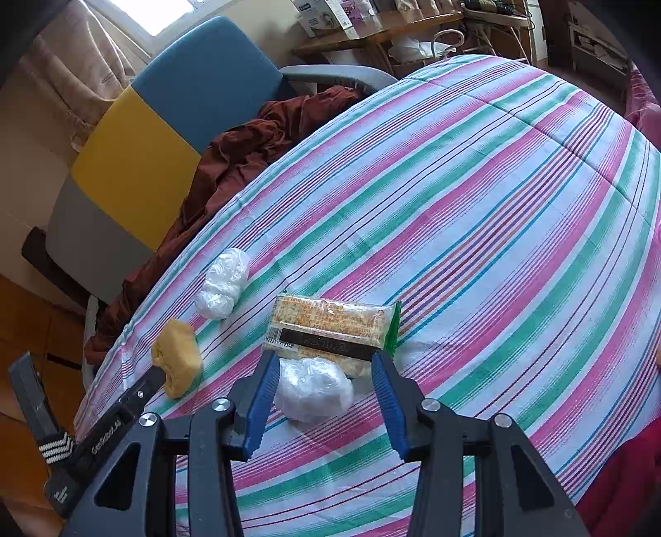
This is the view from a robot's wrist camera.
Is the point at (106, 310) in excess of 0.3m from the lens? yes
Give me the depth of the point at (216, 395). 0.217m
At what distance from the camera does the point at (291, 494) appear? 0.148m
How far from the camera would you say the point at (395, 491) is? 0.121m
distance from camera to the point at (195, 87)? 0.512m
